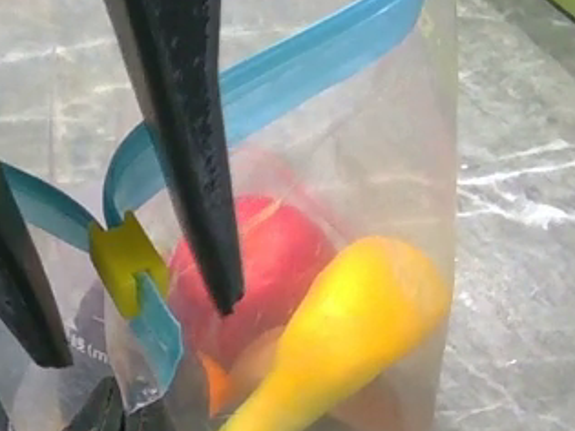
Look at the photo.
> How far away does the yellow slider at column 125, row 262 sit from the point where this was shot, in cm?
13.2 centimetres
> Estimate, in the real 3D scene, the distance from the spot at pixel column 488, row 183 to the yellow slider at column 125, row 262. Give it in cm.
31.8 centimetres
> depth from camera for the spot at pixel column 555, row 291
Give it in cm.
38.3 centimetres
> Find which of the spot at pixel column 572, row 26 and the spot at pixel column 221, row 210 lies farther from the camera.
the spot at pixel column 572, row 26
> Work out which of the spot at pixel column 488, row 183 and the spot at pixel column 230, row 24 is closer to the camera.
the spot at pixel column 488, row 183
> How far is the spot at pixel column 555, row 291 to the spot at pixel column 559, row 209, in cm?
4.7 centimetres
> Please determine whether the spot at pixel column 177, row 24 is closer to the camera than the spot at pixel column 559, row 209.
yes
